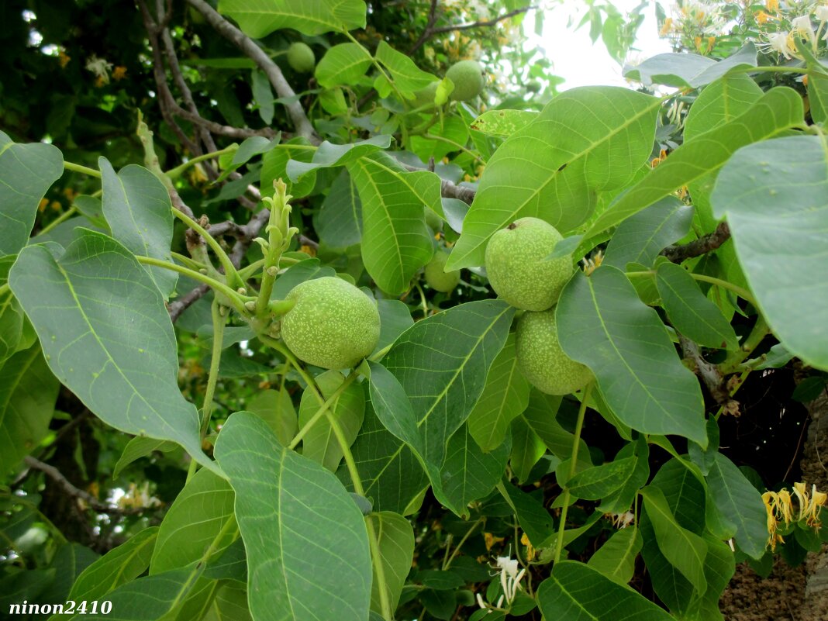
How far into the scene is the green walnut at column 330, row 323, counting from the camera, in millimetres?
446 millimetres
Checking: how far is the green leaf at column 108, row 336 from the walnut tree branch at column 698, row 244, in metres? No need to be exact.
0.28 metres
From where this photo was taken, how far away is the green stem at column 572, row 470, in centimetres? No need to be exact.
49 centimetres
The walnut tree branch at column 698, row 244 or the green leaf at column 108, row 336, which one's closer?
the green leaf
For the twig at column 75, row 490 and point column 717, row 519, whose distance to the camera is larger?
the twig at column 75, row 490
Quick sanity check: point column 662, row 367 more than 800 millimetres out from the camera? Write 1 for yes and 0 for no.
0
